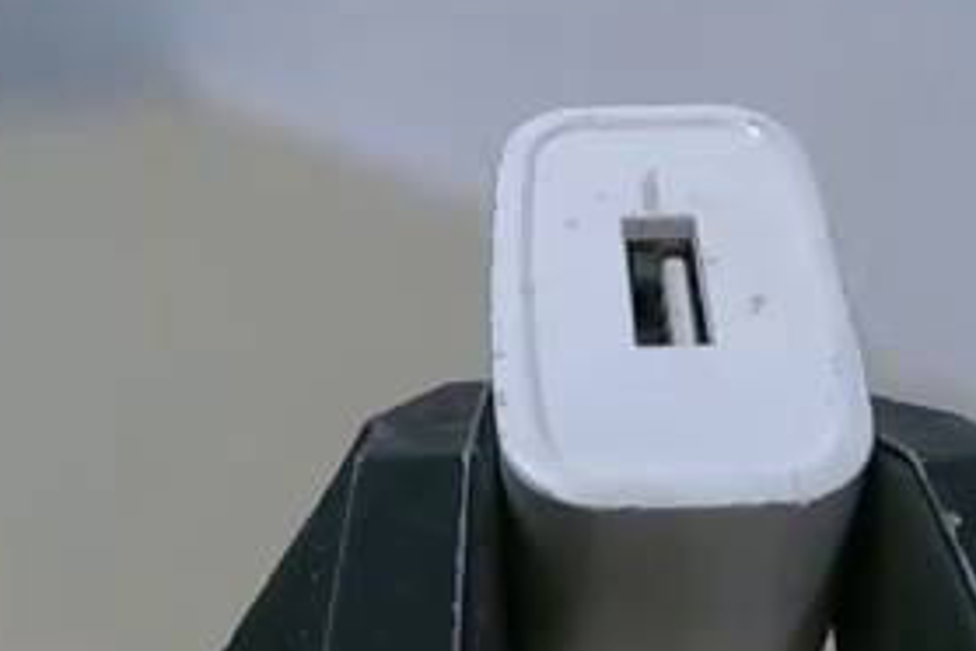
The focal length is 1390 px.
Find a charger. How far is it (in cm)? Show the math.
Position in the image: (683, 418)
Edge pixels: (509, 490), (858, 474)
Span in pixels = √((858 - 509)² + (490 - 474)²) = 349 px
Physical span ≈ 2.0 cm
Depth = focal length × physical span / span in pixels = 1390 × 2.0 / 349 = 8.0 cm
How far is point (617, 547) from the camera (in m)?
0.079
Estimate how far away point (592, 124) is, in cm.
10.1
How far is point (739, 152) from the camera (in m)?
0.100
